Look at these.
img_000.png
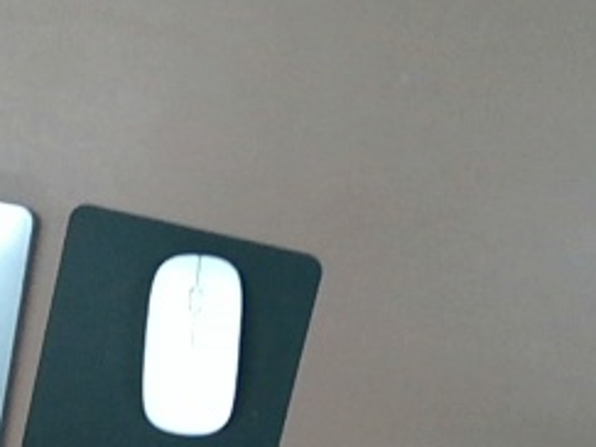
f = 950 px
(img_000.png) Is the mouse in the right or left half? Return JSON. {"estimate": "left"}
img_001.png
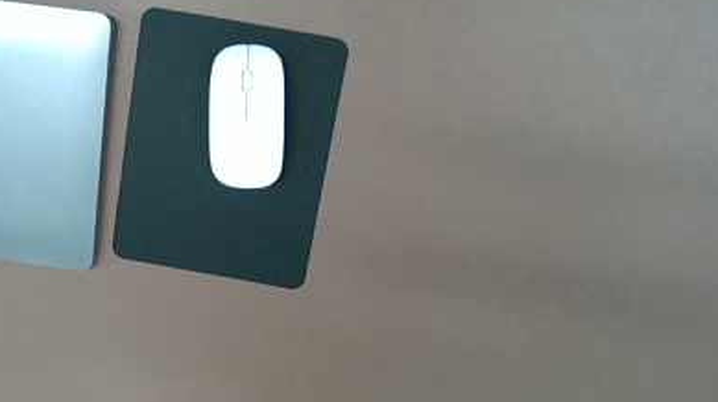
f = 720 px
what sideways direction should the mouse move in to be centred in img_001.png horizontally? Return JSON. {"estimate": "right"}
